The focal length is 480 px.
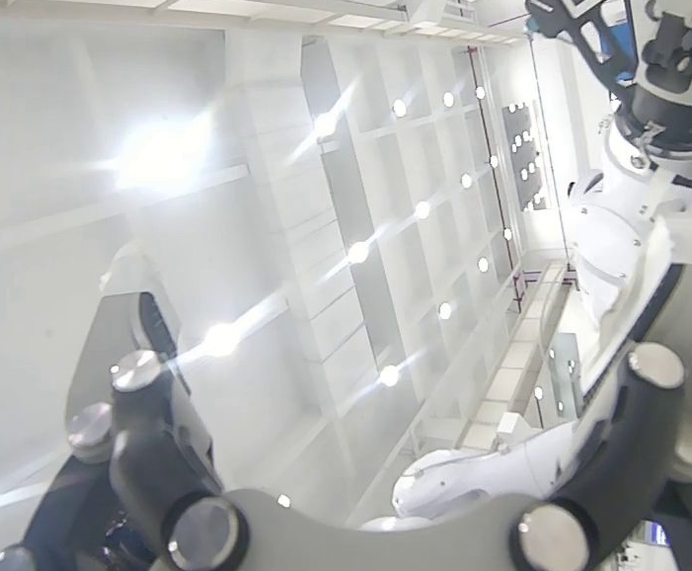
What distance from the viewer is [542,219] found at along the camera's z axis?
25.077 ft

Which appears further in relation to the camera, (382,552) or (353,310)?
(353,310)

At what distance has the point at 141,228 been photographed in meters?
3.575

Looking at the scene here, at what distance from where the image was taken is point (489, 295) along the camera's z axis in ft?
24.069

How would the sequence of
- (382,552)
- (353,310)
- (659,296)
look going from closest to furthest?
(382,552), (659,296), (353,310)

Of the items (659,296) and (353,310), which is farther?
(353,310)

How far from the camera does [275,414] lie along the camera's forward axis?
4556mm

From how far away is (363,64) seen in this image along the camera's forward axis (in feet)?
17.047

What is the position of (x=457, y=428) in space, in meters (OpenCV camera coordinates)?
(1.463, 1.762, 6.207)

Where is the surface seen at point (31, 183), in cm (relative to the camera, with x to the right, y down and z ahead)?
(-201.2, -65.4, 301.0)

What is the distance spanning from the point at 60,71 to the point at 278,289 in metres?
2.444

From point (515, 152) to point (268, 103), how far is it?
4735 mm

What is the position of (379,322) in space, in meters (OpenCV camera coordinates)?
(0.444, 0.392, 5.529)

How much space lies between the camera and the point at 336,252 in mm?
4772

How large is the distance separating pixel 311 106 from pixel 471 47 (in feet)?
11.815

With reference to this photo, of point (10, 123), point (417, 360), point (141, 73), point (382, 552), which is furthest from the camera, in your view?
point (417, 360)

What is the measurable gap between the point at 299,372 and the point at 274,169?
1942 mm

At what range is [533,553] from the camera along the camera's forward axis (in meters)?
0.066

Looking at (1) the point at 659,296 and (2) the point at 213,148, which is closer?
(1) the point at 659,296

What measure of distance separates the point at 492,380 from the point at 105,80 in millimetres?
6042

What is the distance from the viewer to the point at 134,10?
10.124 feet

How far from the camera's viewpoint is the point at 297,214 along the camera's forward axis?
14.361 feet

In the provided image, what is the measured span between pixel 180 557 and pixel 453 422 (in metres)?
6.532
